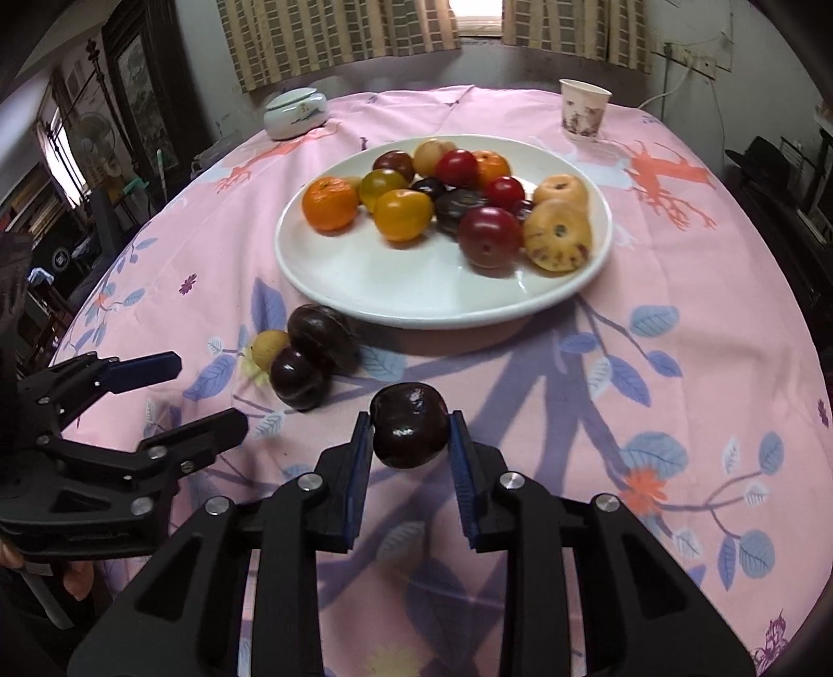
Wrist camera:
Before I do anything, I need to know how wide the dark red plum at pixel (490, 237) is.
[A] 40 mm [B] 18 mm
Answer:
A
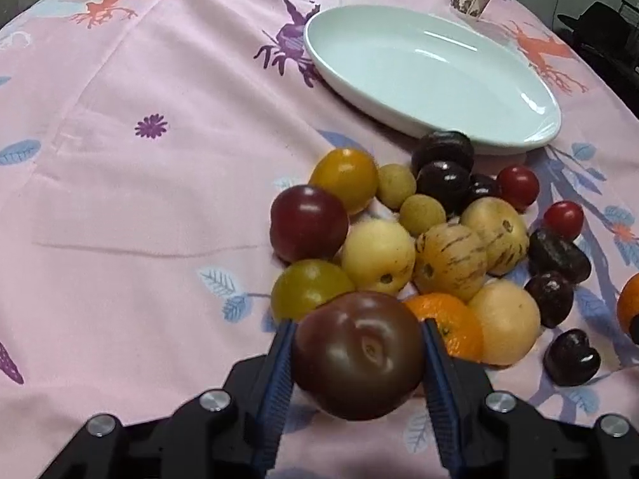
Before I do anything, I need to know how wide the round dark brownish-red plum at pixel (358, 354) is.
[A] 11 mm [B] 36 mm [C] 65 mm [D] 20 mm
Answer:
B
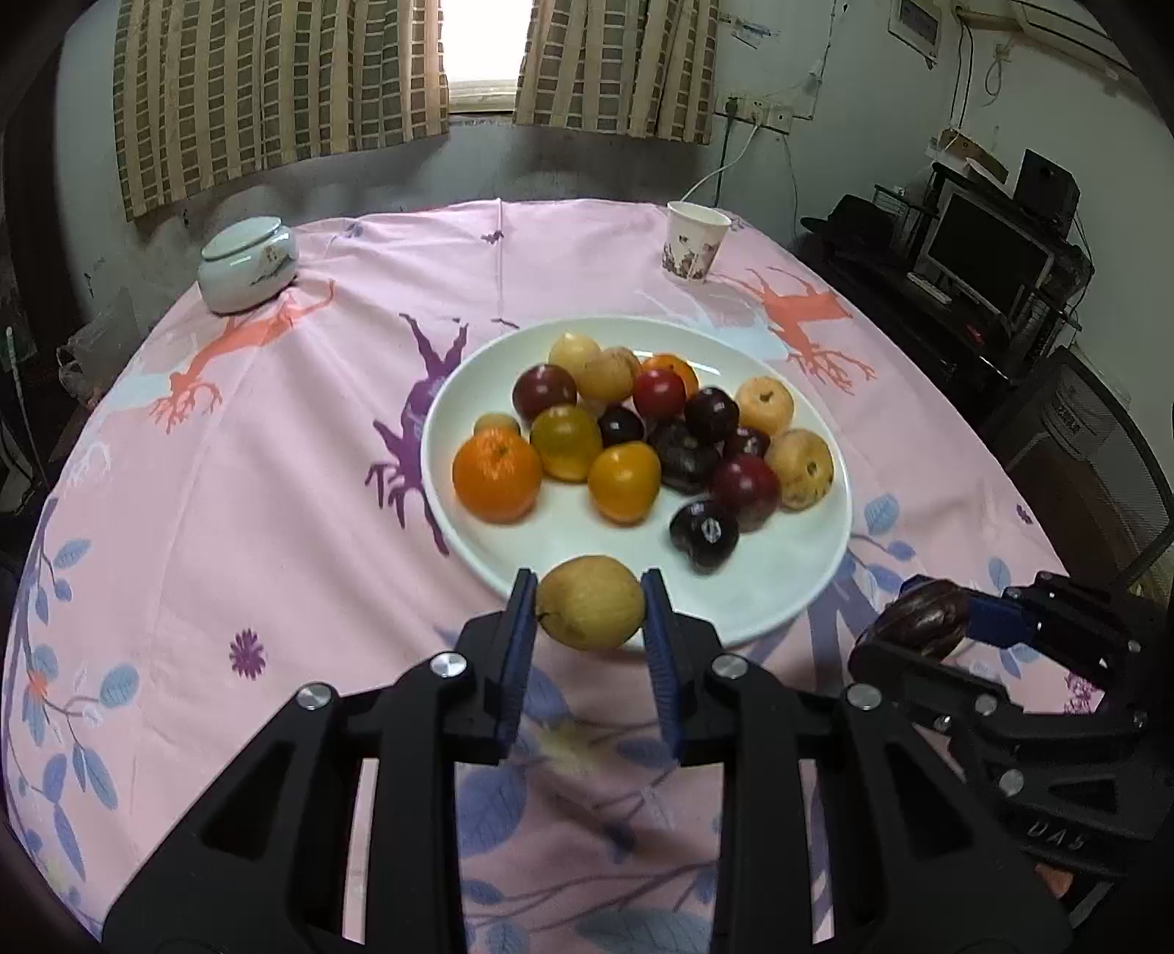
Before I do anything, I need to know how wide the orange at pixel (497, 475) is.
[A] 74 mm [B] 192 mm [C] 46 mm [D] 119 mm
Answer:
C
